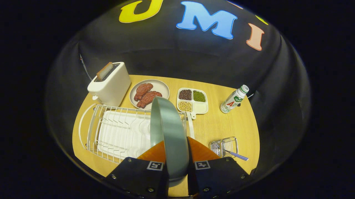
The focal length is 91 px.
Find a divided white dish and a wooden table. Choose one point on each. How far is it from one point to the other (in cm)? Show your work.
Divided white dish: at (192, 100), depth ≈ 44.1 cm
Wooden table: at (222, 124), depth ≈ 40.3 cm
Gap in the image plane ≈ 19.6 cm
Depth gap = 44.1 - 40.3 = 3.8 cm
Distance = sqrt(gap in the image plane^2 + depth gap^2) = sqrt(19.6^2 + 3.8^2) = 20.0 cm
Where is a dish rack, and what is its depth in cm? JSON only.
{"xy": [116, 132], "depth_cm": 28.5}
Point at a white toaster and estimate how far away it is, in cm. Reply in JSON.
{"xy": [109, 84], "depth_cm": 26.6}
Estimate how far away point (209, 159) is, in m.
0.07
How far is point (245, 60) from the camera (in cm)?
46.8
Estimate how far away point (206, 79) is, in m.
0.66
